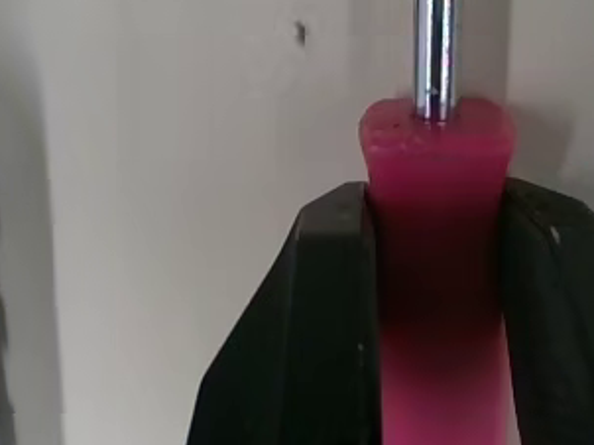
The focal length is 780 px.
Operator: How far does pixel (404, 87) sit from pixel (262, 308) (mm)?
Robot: They're about 37 mm apart.
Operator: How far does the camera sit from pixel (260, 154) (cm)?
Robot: About 10.9 cm from the camera.
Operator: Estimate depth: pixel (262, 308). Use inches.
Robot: 3.0 in.
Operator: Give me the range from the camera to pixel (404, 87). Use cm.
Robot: The depth is 9.7 cm.
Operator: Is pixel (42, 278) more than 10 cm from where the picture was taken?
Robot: Yes
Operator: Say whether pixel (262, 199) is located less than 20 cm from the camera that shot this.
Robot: Yes
